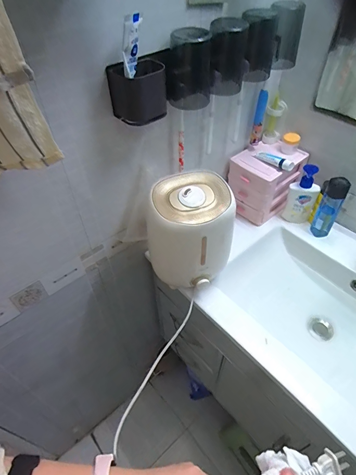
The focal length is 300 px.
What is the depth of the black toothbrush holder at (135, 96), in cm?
47.5
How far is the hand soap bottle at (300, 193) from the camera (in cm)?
78.9
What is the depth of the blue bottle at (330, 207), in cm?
75.6
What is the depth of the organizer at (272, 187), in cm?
83.1
